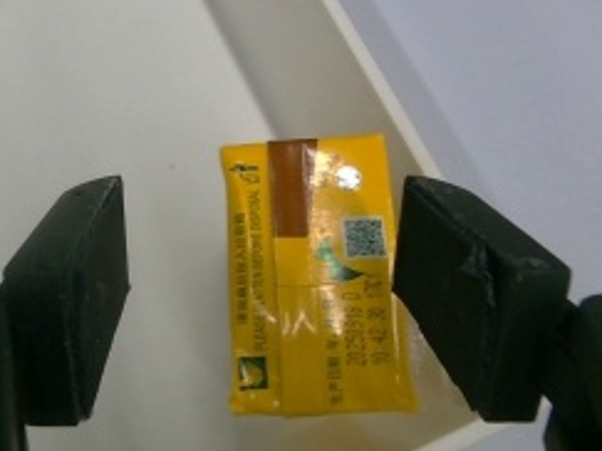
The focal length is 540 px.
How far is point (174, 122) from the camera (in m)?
0.249
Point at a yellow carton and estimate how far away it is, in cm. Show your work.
Position in the image: (318, 318)
Endpoints: (312, 141), (324, 413)
Span in pixels = √((324 - 312)² + (413 - 141)²) = 272 px
Physical span ≈ 6.2 cm
Distance = focal length · physical span / span in pixels = 540 · 6.2 / 272 = 12.3 cm
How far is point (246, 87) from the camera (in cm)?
25.3
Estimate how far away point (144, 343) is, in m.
0.221
